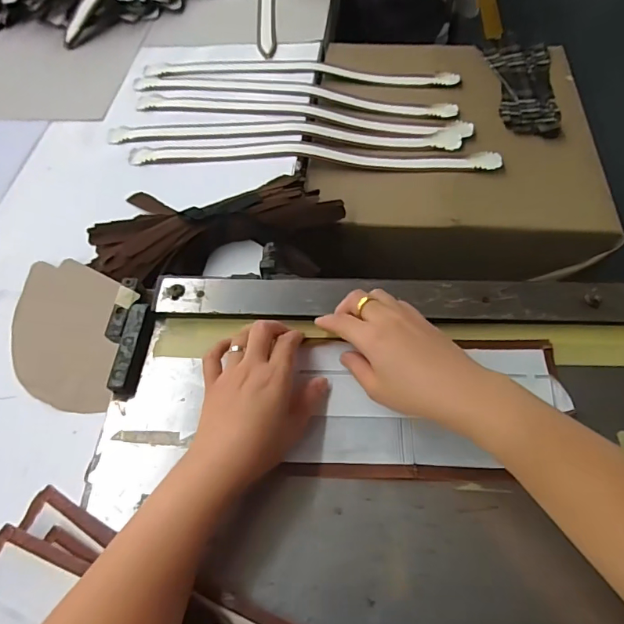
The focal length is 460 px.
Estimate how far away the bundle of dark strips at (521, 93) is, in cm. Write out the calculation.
Edge pixels: (510, 38), (538, 136)
Physical size ≈ 17.5 cm
Size in the image = √((538 - 510)² + (136 - 38)²) = 102 px
Distance = focal length × physical size / size in the image = 460 × 17.5 / 102 = 78.9 cm
